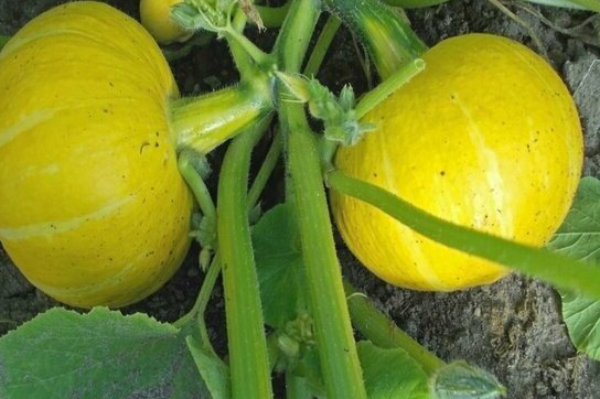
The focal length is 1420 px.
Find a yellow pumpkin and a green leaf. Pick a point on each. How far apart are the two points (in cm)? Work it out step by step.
Yellow pumpkin: at (84, 158), depth: about 103.3 cm
Green leaf: at (279, 266), depth: about 113.4 cm
Gap across the image: about 16.6 cm
Depth gap = 113.4 - 103.3 = 10.1 cm
Straight-line distance = sqrt(gap across the image^2 + depth gap^2) = sqrt(16.6^2 + 10.1^2) = 19.4 cm
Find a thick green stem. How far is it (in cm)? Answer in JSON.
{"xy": [386, 330], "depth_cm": 110.0}
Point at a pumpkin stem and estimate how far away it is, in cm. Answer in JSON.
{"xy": [218, 115], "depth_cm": 109.7}
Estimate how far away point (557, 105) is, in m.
1.052
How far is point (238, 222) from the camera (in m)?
1.075
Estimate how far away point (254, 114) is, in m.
1.107
